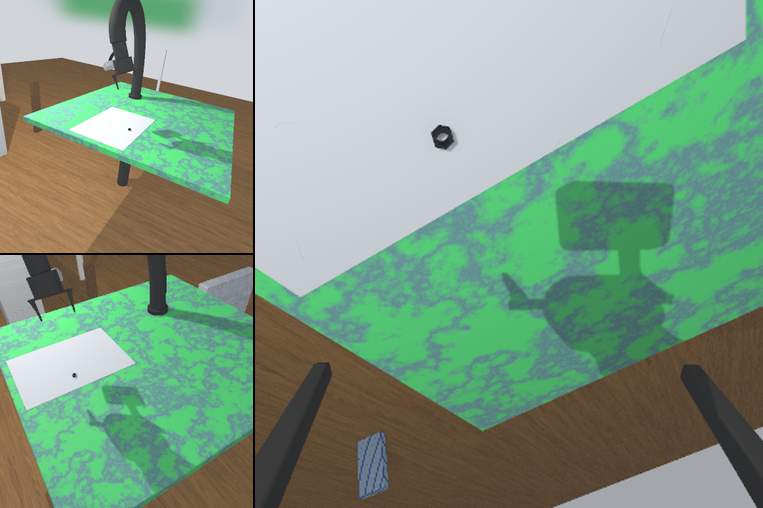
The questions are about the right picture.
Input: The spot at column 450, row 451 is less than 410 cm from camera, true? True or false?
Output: true
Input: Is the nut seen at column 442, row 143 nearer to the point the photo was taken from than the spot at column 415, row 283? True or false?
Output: true
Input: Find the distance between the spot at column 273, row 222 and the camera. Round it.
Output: It's about 28 cm away.
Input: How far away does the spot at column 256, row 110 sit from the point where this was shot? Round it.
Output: That's 23 cm.
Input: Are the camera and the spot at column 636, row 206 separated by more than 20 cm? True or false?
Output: true
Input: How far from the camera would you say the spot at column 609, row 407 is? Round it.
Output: That's 270 cm.
